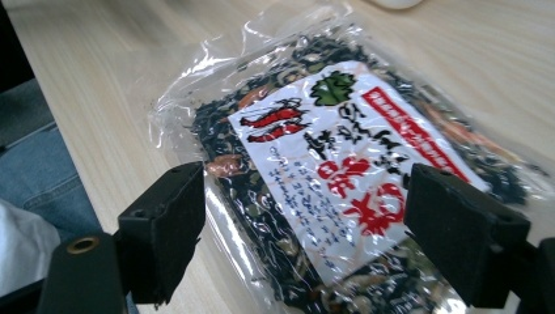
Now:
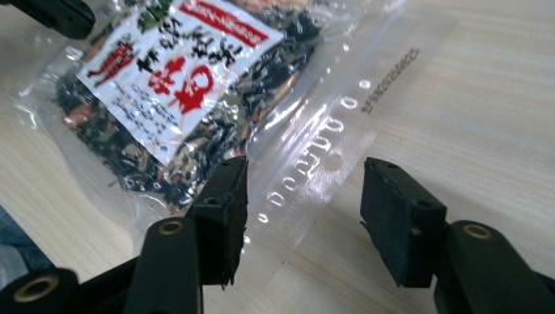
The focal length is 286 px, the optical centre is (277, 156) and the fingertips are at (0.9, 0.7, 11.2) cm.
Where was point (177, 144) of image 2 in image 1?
[349, 269]
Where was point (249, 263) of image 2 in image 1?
out of view
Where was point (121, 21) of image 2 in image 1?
[289, 78]
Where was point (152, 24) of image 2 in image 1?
[330, 101]
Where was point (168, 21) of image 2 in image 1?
[349, 107]
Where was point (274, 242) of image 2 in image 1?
out of view
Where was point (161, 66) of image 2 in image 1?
[338, 158]
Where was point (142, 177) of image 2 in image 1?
[297, 290]
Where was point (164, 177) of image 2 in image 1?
[321, 297]
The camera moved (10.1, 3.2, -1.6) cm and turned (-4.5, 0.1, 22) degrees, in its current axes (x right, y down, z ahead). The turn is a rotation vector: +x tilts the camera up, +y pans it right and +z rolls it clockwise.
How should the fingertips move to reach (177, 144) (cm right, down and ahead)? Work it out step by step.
Match in image 1: (349, 269)
Lens distortion: small
With the camera's turn undone = (349, 269) rotated by (4.5, -0.1, -22) degrees = (379, 210)
Disparity in x = 379 - 177 = 202 px
Pixels from centre = 379 - 277 = 102 px
Depth = (focal length * move right - pixels from centre * move ahead) / disparity = (286 * 10.1 - 102 * (-1.6)) / 202 = (2888.6 - (-163.2)) / 202 = 3051.8 / 202 = 15.1 cm
Right of the camera = (x - centre x) * depth / focal length = (177 - 277) * 15.1 / 286 = -5.3 cm
Down from the camera = (y - centre y) * depth / focal length = (144 - 156) * 15.1 / 286 = -0.6 cm
From the fingertips = (right, down, depth) - fingertips = (-5.3, -0.6, 15.1) - (0.9, 0.7, 11.2) = (-6.2, -1.3, 3.9) cm
Would closing now pinch that exact spot? no
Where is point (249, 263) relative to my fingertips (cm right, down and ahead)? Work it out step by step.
Match in image 1: out of view, so can't triangulate
Depth by eye ~ 13.2 cm
Right of the camera = (x - centre x) * depth / focal length = (249 - 277) * 13.2 / 286 = -1.3 cm
Down from the camera = (y - centre y) * depth / focal length = (263 - 156) * 13.2 / 286 = 4.9 cm
From the fingertips = (right, down, depth) - fingertips = (-1.3, 4.9, 13.2) - (0.9, 0.7, 11.2) = (-2.2, 4.2, 2.0) cm
Would closing now pinch that exact spot? no
